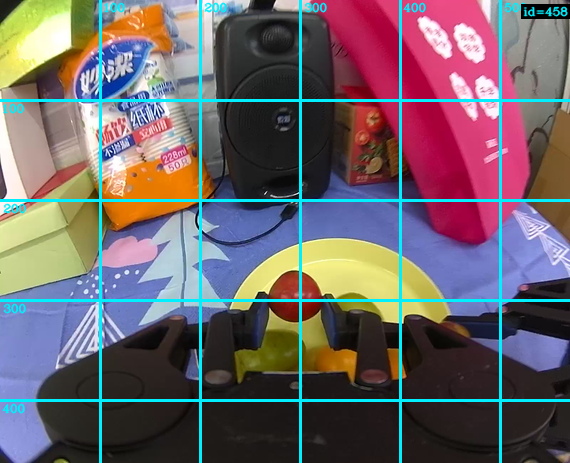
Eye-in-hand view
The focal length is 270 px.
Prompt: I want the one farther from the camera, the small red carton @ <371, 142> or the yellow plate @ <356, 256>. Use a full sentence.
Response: Out of the small red carton @ <371, 142> and the yellow plate @ <356, 256>, the one further from the camera is the small red carton.

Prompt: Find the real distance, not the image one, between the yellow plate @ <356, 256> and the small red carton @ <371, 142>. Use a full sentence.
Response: A straight line from the yellow plate @ <356, 256> to the small red carton @ <371, 142> would be 0.162 m long.

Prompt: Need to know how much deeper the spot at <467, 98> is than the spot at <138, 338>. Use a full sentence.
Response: Behind the spot at <138, 338>, at a greater camera distance, sits the spot at <467, 98>, by 0.195 m.

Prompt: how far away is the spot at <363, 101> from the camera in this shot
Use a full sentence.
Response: The distance between the camera and the spot at <363, 101> comes out to 0.297 m.

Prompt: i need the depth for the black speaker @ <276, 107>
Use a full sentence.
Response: The camera sees the black speaker @ <276, 107> at a depth of 0.247 m.

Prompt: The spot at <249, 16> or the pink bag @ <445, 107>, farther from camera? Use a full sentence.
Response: Of the two, the spot at <249, 16> and the pink bag @ <445, 107>, the farther is the pink bag @ <445, 107>.

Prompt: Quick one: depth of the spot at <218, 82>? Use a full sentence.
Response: From where the picture was taken, the spot at <218, 82> is about 0.228 m away.

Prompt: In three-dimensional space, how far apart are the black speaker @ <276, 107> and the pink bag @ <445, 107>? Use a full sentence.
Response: In the real scene, the black speaker @ <276, 107> and the pink bag @ <445, 107> are separated by 0.180 m, point to point.

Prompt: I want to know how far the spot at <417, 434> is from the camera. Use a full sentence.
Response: The distance from the camera to the spot at <417, 434> is 0.038 m.

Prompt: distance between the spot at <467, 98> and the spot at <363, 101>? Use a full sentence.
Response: A straight line from the spot at <467, 98> to the spot at <363, 101> would be 0.153 m long.

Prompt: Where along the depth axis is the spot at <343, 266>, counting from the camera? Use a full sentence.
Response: The picture puts the spot at <343, 266> at a depth of 0.250 m.

